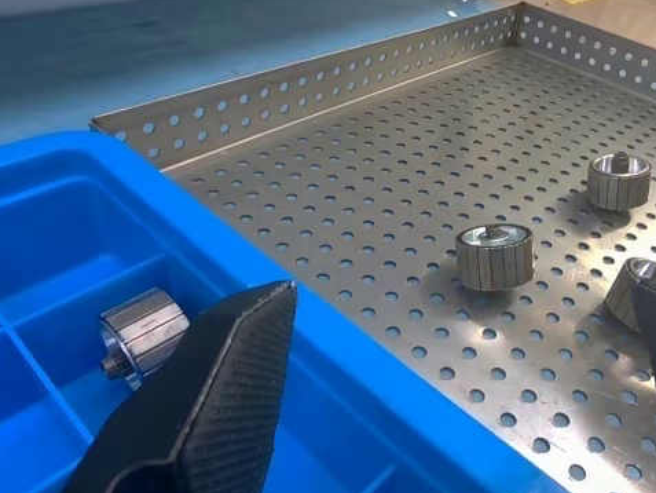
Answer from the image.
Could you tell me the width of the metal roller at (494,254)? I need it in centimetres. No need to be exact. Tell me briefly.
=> Width-wise, the metal roller at (494,254) comes in at 3 centimetres.
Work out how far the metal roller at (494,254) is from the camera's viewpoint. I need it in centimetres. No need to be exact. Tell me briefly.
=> From the viewpoint of this photo, the metal roller at (494,254) is 24 centimetres away.
